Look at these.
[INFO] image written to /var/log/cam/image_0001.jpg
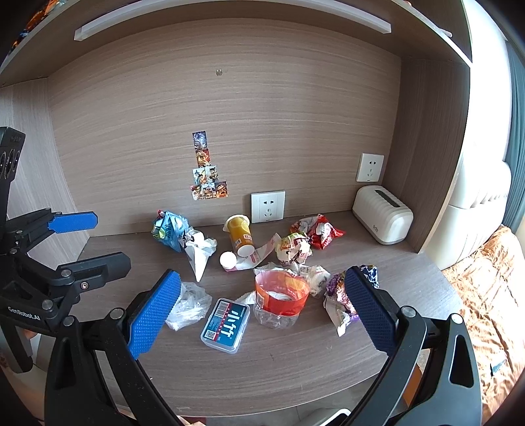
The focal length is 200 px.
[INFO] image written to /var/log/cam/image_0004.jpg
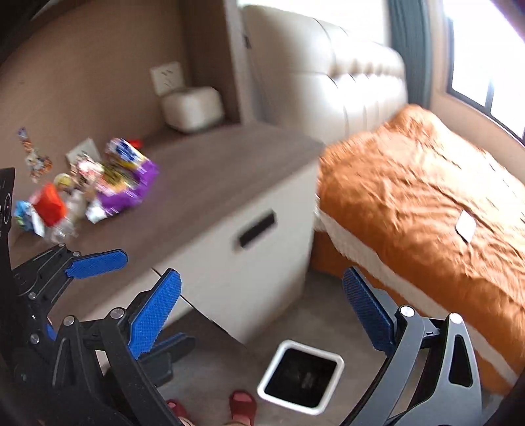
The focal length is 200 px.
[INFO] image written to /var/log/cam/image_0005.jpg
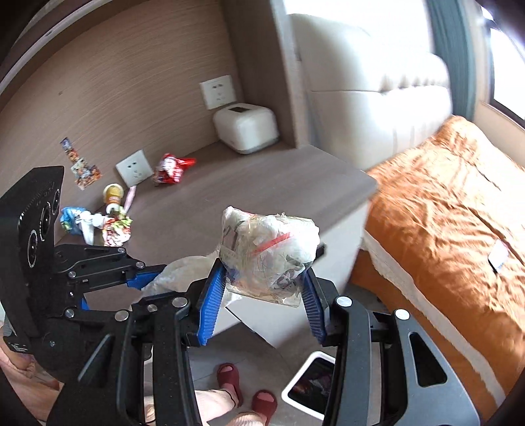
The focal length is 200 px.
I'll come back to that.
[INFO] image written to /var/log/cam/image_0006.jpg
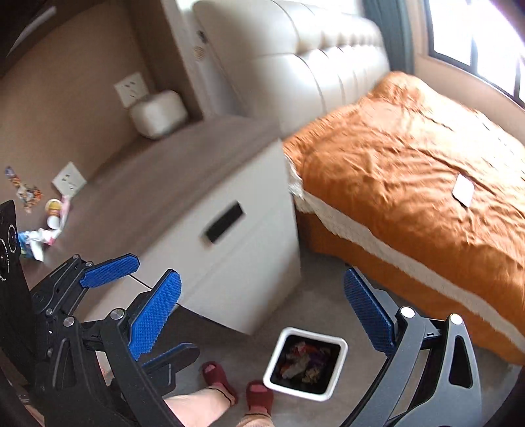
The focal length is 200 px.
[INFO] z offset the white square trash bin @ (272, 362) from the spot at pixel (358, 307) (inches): 15.4
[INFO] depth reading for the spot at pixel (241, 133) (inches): 12.5
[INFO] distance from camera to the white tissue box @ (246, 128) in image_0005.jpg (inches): 16.1
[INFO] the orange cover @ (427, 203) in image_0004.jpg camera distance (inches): 22.0
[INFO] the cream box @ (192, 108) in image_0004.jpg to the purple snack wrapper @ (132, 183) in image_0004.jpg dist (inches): 9.1
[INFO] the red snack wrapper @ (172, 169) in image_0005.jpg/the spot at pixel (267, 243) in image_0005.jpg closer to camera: spot at pixel (267, 243) in image_0005.jpg
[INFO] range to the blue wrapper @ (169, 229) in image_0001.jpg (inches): 16.2
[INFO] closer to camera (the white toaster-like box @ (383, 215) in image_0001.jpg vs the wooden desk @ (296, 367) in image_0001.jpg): wooden desk
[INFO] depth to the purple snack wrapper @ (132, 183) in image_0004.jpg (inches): 9.5
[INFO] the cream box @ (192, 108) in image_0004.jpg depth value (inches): 14.7
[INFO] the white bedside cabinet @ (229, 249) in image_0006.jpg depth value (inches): 14.4
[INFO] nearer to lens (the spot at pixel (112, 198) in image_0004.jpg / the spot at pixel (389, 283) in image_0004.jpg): spot at pixel (112, 198) in image_0004.jpg
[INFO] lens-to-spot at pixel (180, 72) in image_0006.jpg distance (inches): 12.8
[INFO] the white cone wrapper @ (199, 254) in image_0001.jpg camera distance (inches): 14.7
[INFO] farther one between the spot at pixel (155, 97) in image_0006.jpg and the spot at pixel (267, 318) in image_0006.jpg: spot at pixel (267, 318) in image_0006.jpg
